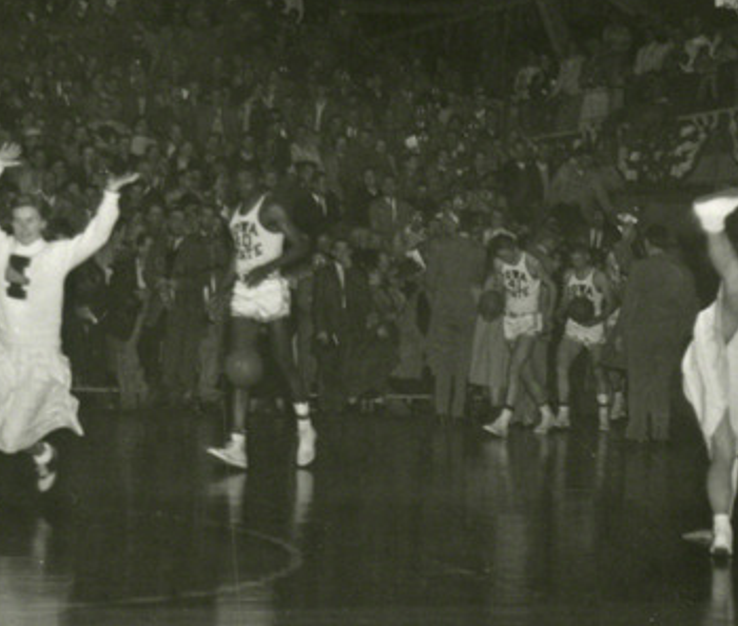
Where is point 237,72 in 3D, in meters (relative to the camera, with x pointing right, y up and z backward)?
(-1.75, 3.19, -21.90)

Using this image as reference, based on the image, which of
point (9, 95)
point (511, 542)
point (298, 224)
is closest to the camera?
point (511, 542)

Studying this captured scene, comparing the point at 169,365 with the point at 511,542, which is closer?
the point at 511,542

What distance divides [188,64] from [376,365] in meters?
6.85

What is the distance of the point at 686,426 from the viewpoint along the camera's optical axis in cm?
1540

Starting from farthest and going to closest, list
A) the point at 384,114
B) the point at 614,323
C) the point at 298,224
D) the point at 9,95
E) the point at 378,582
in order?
the point at 384,114, the point at 9,95, the point at 614,323, the point at 298,224, the point at 378,582

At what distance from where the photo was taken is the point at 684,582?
24.4 ft

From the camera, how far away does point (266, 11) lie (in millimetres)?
24127

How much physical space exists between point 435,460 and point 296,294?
4275mm

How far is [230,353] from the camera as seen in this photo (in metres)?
10.8

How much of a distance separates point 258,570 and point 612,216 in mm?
10515

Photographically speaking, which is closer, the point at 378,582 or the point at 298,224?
the point at 378,582

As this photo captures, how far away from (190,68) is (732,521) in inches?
541

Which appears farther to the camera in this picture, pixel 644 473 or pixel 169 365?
pixel 169 365

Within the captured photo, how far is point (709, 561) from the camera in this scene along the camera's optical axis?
804 cm

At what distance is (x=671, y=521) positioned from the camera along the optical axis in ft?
30.9

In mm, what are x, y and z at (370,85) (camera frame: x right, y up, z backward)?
(13, 3195, -23243)

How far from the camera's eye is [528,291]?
1525cm

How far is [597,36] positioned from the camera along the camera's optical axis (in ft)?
71.6

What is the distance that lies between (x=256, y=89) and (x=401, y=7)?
4.64 meters

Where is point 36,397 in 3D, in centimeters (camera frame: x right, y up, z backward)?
(-172, -44, -854)

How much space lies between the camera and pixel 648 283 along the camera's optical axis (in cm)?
1418

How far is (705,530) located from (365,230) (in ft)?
28.7
